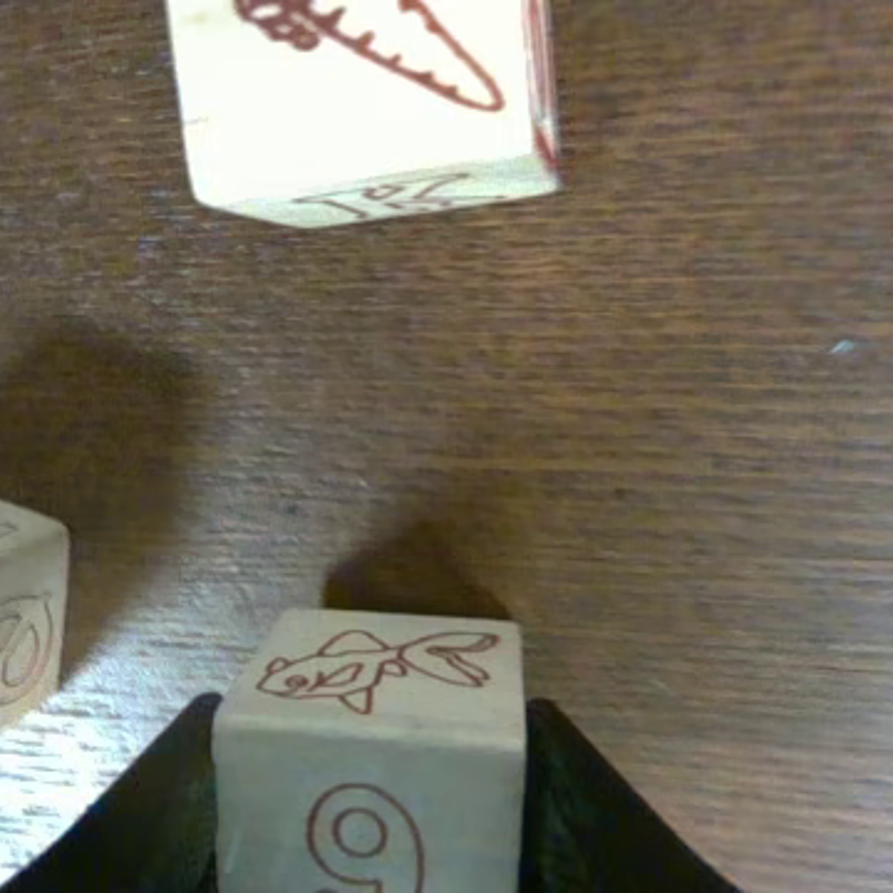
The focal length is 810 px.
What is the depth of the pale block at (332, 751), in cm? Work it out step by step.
Physical span ≈ 3.0 cm
Edge pixels: (214, 751), (524, 751)
Span in the image = 524 - 214 = 310 px
Distance = focal length * physical span / span in the image = 810 * 3.0 / 310 = 7.8 cm
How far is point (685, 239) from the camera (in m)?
0.089
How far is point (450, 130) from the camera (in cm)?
6.4
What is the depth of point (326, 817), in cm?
7.9
